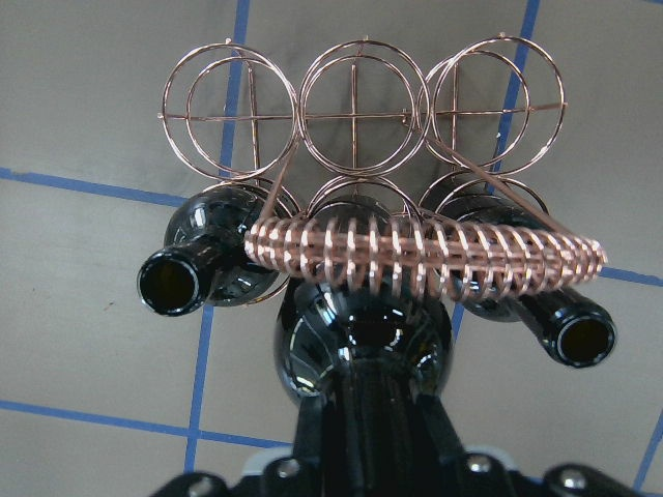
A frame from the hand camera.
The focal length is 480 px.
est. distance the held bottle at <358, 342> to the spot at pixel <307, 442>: 5 centimeters
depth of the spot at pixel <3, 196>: 43 centimeters
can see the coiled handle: yes
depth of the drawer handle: not visible
